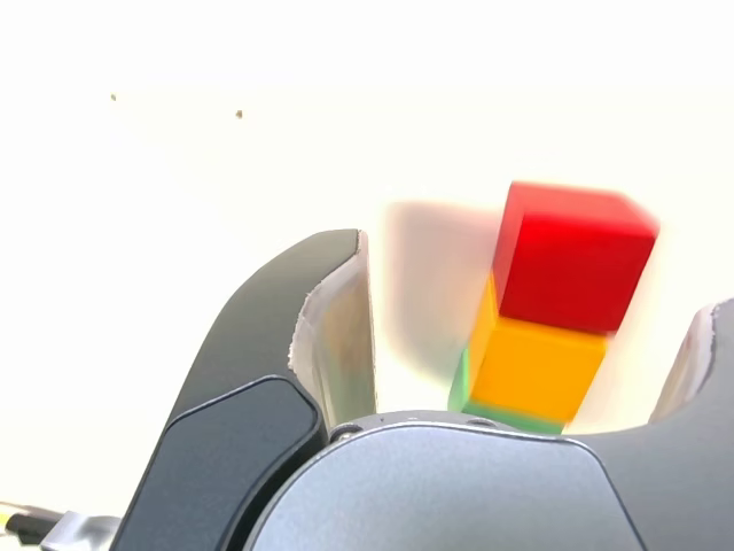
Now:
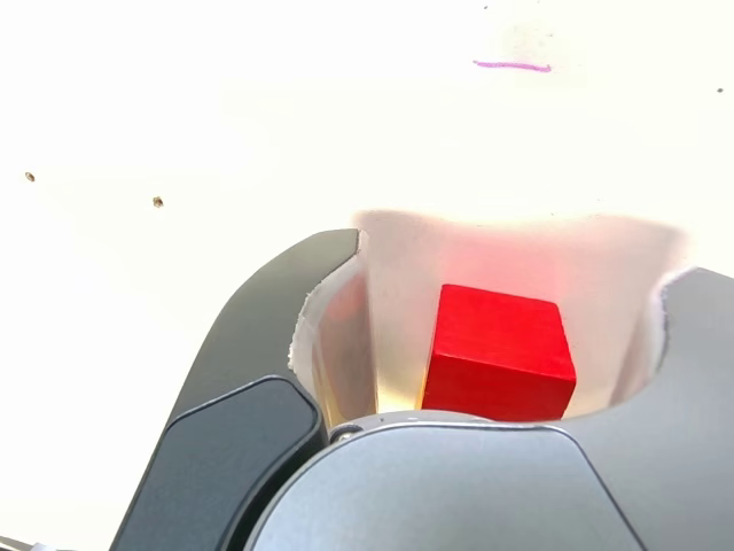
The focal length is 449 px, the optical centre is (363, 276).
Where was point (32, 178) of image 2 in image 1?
[114, 98]
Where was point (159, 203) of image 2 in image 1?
[241, 116]
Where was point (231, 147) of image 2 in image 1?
[318, 52]
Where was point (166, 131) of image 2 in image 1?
[256, 40]
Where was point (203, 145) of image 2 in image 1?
[291, 51]
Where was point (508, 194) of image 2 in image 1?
[579, 82]
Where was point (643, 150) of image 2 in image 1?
[707, 29]
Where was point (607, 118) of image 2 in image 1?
[674, 0]
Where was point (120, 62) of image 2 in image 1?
out of view
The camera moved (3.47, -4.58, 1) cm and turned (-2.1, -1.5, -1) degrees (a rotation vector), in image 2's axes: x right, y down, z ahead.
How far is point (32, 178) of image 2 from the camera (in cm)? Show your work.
In image 1: (114, 98)
Lens distortion: small
Without the rotation = (114, 98) rotated by (2.1, 1.5, 1) degrees = (129, 77)
Disparity in y = 77 - 178 = -101 px
Pixels from centre = 77 - 276 = -199 px
Depth = (focal length * move down - pixels from centre * move ahead) / disparity = (449 * (-4.58) - (-199) * 1) / (-101) = (-2056.42 - (-199)) / (-101) = -1857.42 / (-101) = 18.4 cm
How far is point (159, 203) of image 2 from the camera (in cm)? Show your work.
In image 1: (241, 116)
Lens distortion: small
Without the rotation = (241, 116) rotated by (2.1, 1.5, 1) degrees = (255, 96)
Disparity in y = 96 - 203 = -107 px
Pixels from centre = 96 - 276 = -180 px
Depth = (focal length * move down - pixels from centre * move ahead) / disparity = (449 * (-4.58) - (-180) * 1) / (-107) = (-2056.42 - (-180)) / (-107) = -1876.42 / (-107) = 17.5 cm
